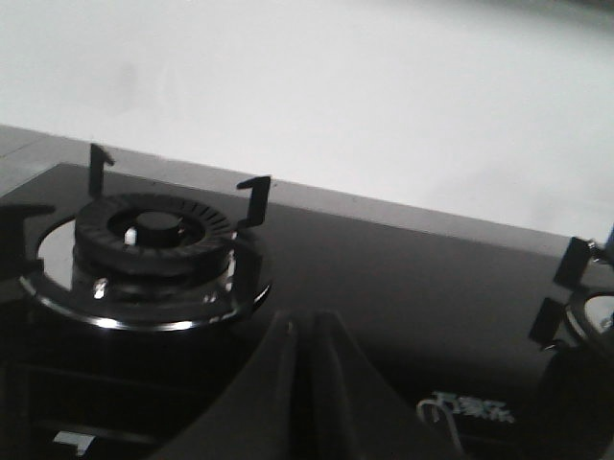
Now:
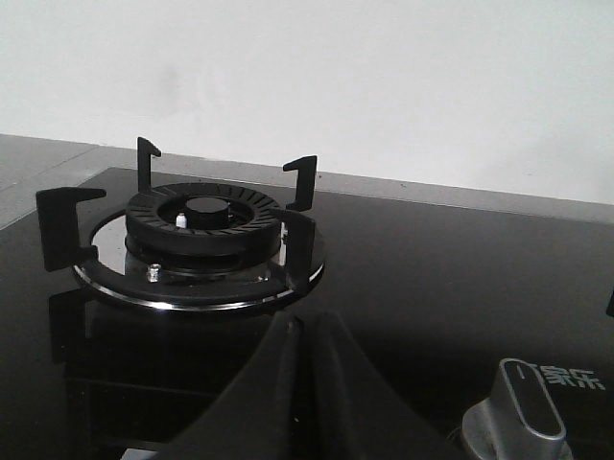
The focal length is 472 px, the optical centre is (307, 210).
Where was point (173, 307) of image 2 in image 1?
[117, 326]
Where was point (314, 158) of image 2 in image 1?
[267, 179]
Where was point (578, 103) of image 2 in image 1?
[521, 136]
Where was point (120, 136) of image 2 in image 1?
[74, 127]
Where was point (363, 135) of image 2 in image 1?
[320, 148]
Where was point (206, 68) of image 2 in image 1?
[169, 68]
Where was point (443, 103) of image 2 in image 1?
[398, 124]
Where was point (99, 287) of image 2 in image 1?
[44, 301]
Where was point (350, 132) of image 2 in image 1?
[308, 144]
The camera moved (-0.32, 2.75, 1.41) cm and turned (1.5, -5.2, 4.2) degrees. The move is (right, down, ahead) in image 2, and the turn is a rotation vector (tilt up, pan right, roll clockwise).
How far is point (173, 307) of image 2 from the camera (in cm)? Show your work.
Same point in image 1: (117, 326)
Lens distortion: small
Without the rotation = (117, 326) rotated by (-1.5, 5.2, -4.2) degrees = (173, 347)
Shift in y = 347 − 307 = 40 px
Pixels from centre = 347 − 210 = 137 px
Depth = (focal length × move down − pixels from centre × move ahead) / shift = (472 × 2.75 − 137 × 1.41) / 40 = (1298 − 193.17) / 40 = 1104.83 / 40 = 27.6 cm
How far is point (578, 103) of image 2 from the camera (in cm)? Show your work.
Same point in image 1: (521, 136)
Lens distortion: small
Without the rotation = (521, 136) rotated by (-1.5, 5.2, -4.2) degrees = (568, 128)
Shift in y = 128 − 103 = 25 px
Pixels from centre = 128 − 210 = -82 px
Depth = (focal length × move down − pixels from centre × move ahead) / shift = (472 × 2.75 − (-82) × 1.41) / 25 = (1298 − (-115.62)) / 25 = 1413.62 / 25 = 56.5 cm
